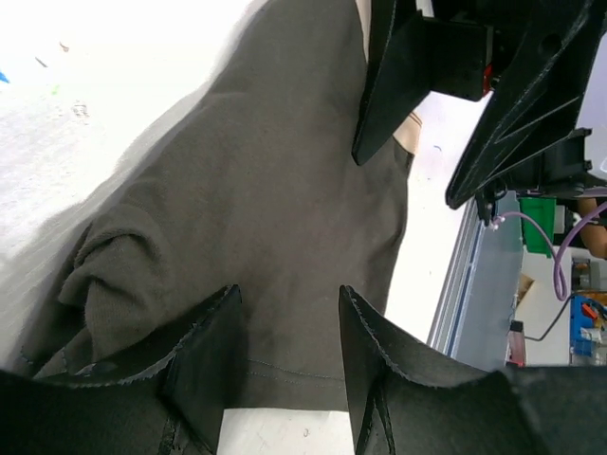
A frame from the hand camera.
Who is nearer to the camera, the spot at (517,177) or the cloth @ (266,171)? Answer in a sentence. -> I'd say the cloth @ (266,171).
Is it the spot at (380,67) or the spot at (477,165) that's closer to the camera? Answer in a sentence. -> The spot at (477,165) is nearer the lens.
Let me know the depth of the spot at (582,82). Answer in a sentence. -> I'd say 17.3 centimetres.
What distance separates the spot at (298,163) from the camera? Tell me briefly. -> 17.8 centimetres, roughly.
